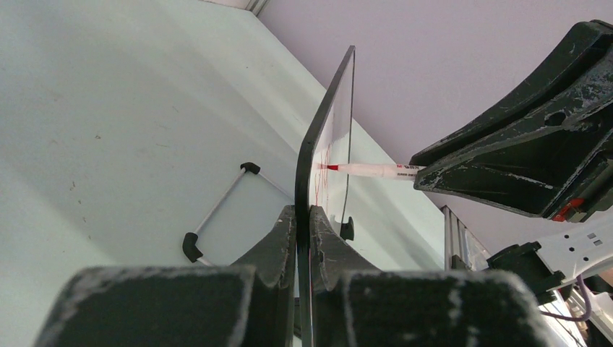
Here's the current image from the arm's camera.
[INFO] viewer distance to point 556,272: 43.9 cm
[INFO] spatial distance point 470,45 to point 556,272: 47.5 cm
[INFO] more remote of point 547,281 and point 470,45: Point 470,45
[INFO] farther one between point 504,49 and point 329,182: Point 504,49
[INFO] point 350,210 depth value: 48.7 cm
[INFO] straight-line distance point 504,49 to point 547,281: 46.8 cm
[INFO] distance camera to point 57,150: 24.8 cm
